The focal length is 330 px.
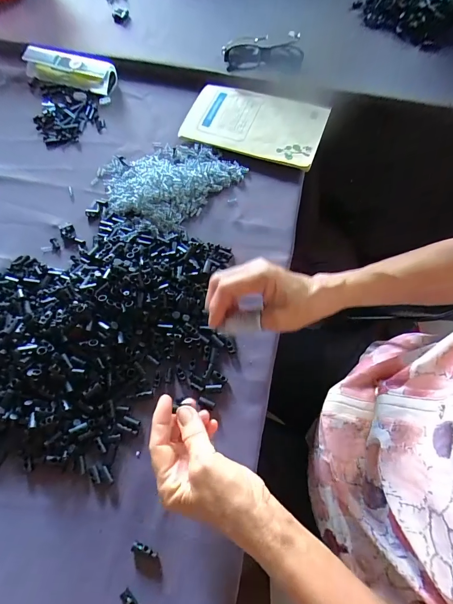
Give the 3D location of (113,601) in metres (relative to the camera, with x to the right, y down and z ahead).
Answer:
(-0.102, 0.271, 0.302)

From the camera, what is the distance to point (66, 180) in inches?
19.50

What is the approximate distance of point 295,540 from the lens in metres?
0.245

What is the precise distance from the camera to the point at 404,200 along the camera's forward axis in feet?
2.239

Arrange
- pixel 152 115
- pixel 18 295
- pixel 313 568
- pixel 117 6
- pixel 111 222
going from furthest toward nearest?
1. pixel 117 6
2. pixel 152 115
3. pixel 111 222
4. pixel 18 295
5. pixel 313 568

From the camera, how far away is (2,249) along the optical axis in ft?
1.467

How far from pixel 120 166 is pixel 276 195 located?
236 millimetres

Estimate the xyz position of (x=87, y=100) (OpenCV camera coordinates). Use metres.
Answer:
(-0.231, -0.335, 0.553)

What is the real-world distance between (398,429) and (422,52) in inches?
26.58

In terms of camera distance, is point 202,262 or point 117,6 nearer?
point 202,262

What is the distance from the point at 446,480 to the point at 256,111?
0.524 m

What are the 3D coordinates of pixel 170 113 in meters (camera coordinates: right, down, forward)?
(-0.097, -0.326, 0.574)

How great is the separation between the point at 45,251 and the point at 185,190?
206 millimetres

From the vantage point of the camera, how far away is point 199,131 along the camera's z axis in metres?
0.514

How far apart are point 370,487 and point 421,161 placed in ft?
1.810

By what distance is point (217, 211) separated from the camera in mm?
467

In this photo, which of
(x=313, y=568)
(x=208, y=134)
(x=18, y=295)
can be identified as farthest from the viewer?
(x=208, y=134)

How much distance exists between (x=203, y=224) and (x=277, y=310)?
0.675 feet

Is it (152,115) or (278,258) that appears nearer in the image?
(278,258)

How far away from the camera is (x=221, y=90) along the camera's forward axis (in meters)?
0.559

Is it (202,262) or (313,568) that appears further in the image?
(202,262)

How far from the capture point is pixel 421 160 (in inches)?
23.30

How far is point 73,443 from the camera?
1.107 ft
